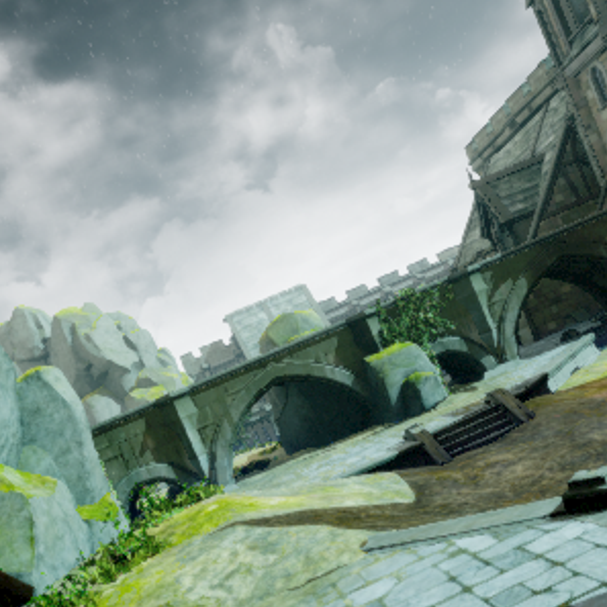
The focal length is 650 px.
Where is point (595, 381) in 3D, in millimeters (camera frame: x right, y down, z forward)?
(10137, 2882, 23016)

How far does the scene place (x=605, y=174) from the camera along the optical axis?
122 feet

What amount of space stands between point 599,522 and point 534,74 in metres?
44.1

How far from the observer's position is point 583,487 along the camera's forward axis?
8364 mm

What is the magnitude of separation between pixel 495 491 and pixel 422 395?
40.5 ft

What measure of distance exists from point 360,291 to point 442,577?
64.9 m

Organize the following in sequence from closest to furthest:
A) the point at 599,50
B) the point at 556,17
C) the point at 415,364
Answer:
the point at 415,364, the point at 599,50, the point at 556,17

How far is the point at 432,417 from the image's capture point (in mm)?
24341

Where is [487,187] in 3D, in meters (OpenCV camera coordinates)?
(11.16, -6.58, 42.50)

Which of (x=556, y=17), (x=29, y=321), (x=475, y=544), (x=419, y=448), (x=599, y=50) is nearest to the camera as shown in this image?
(x=475, y=544)

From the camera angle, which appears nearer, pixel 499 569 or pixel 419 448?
pixel 499 569

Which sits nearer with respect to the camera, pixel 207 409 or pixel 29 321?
pixel 207 409

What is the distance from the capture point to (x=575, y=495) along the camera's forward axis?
8346mm

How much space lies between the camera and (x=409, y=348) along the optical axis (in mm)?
28995

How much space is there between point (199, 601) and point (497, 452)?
10.3 m

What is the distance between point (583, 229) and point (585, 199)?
986cm

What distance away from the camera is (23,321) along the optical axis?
63356 mm

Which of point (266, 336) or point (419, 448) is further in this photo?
point (266, 336)

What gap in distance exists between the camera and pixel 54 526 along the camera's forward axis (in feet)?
48.5

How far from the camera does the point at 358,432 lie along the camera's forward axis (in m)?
29.7

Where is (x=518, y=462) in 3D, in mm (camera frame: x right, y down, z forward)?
(5413, 4107, 16233)

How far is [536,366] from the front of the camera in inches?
1052

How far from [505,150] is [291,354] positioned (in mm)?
30542
